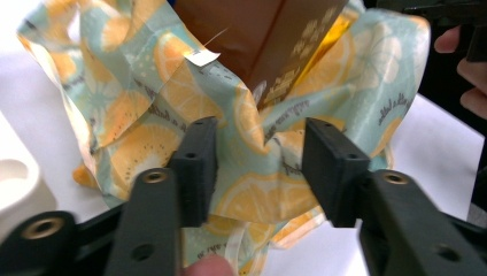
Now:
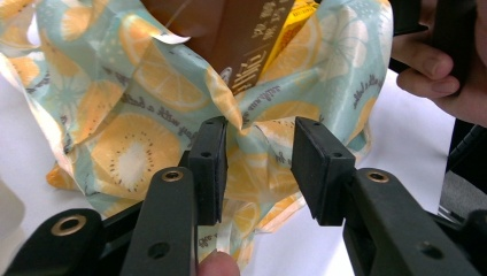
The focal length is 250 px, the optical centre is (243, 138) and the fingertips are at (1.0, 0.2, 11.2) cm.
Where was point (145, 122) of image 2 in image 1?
[166, 135]
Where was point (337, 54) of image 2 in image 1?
[368, 68]
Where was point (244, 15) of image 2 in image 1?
[287, 34]
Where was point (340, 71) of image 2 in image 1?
[369, 84]
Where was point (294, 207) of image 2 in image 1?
[310, 225]
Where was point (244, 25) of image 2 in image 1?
[285, 44]
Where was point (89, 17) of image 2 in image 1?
[127, 29]
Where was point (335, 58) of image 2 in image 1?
[366, 71]
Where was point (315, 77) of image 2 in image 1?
[346, 93]
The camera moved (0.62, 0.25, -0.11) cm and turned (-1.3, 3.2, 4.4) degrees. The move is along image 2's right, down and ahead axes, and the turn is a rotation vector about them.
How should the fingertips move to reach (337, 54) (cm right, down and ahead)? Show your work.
Match in image 1: (368, 68)
Lens distortion: small, but there's too little parallax to triangulate reliably
Depth ≈ 12.8 cm
Right of the camera = (x − centre x) × depth / focal length = (337 − 243) × 12.8 / 250 = 4.8 cm
Down from the camera = (y − centre y) × depth / focal length = (54 − 138) × 12.8 / 250 = -4.3 cm
From the fingertips = (right, down, depth) − fingertips = (4.8, -4.3, 12.8) − (1.0, 0.2, 11.2) = (3.8, -4.5, 1.6) cm
Between the fingers? no
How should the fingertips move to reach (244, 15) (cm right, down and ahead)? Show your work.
Match in image 1: (287, 34)
Lens distortion: small, but there's too little parallax to triangulate reliably
Depth ≈ 9.6 cm
Right of the camera = (x − centre x) × depth / focal length = (244 − 243) × 9.6 / 250 = 0.0 cm
Down from the camera = (y − centre y) × depth / focal length = (15 − 138) × 9.6 / 250 = -4.7 cm
From the fingertips = (right, down, depth) − fingertips = (0.0, -4.7, 9.6) − (1.0, 0.2, 11.2) = (-1.0, -4.9, -1.6) cm
Between the fingers? no
